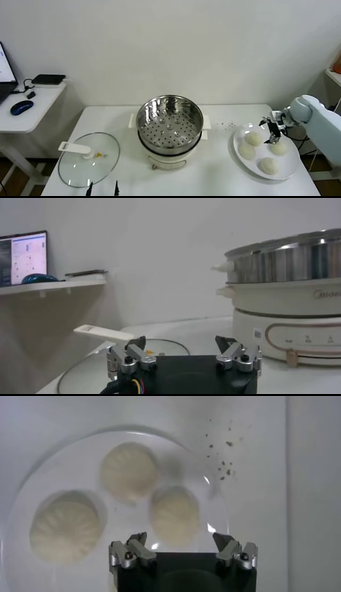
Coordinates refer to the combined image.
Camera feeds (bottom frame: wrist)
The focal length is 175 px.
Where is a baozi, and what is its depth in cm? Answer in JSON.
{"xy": [174, 513], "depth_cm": 29.4}
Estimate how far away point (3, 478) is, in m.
0.229
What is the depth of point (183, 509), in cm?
29.9
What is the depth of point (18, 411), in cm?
23.8
